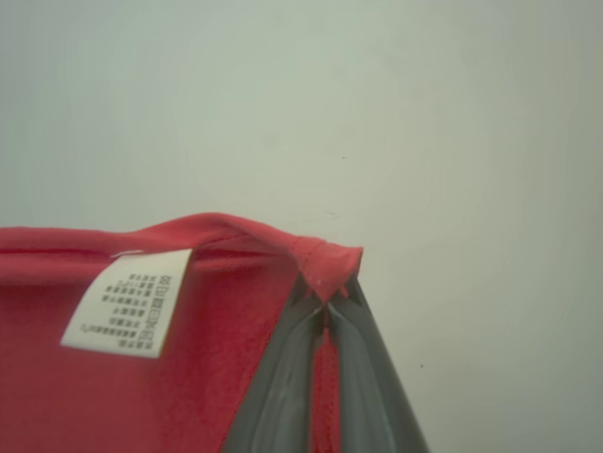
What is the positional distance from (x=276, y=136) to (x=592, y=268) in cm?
65.1

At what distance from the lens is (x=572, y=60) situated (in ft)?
1.710

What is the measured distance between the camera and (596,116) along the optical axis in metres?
0.514

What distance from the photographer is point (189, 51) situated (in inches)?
24.71

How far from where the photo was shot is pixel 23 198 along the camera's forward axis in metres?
0.645

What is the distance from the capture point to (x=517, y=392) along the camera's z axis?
0.506m

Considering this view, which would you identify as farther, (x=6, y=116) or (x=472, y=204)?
(x=6, y=116)

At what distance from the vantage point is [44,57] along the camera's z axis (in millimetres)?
677

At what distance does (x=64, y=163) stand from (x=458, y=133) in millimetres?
756

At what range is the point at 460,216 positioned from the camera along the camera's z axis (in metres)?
0.546

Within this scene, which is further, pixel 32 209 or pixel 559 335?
pixel 32 209

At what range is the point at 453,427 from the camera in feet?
1.676

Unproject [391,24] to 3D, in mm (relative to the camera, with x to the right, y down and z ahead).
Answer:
(169, -382, 581)

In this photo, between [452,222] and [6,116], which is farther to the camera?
[6,116]

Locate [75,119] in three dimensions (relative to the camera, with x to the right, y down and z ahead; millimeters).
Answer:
(-435, -206, 646)

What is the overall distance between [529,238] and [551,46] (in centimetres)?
36.3

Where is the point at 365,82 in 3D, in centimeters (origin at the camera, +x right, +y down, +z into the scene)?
(12.1, -26.9, 58.1)

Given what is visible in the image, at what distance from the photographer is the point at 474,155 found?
0.548m

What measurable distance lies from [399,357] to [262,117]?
519 mm

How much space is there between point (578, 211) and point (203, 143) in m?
0.724

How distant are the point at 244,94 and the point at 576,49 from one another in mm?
630
